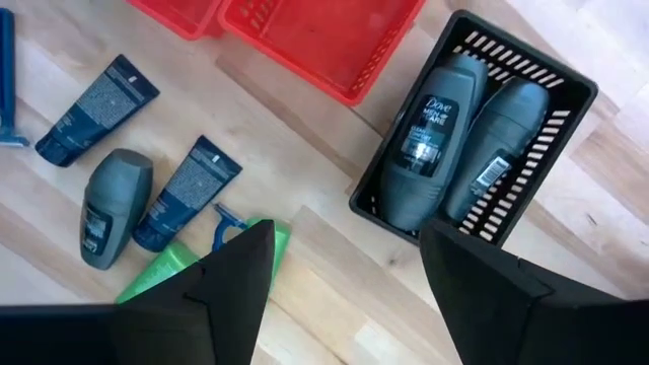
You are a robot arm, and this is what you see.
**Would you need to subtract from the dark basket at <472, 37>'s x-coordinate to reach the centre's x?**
yes

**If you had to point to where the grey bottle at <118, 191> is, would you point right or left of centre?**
left

